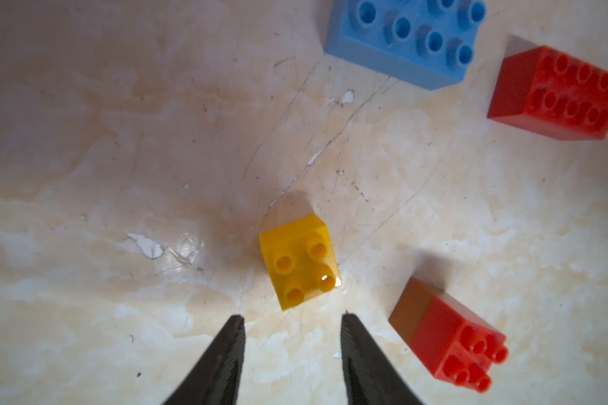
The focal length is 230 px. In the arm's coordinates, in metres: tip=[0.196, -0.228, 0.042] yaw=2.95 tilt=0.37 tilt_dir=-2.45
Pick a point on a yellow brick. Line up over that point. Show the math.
Yellow brick: pixel (296, 247)
Where the gripper would land: (286, 310)
Error right in the image ≈ 0.006 m
Error up in the image ≈ 0.026 m
Image right, in the arm's axes = (cos(yaw), sin(yaw)) = (cos(2.95), sin(2.95)) = (-0.982, 0.190)
Image up, in the arm's axes = (-sin(yaw), cos(yaw)) = (-0.190, -0.982)
Move = error right × image right + error up × image up = 0.006 × (-0.982, 0.190) + 0.026 × (-0.190, -0.982) = (-0.011, -0.024) m
Target = tip + move = (0.196, -0.228) + (-0.011, -0.024) = (0.185, -0.252) m
Length of the move = √((-0.011)² + (-0.024)²) = 0.026 m
Lined up before the move (within 0.02 m)? 0.026 ≥ 0.02, so no
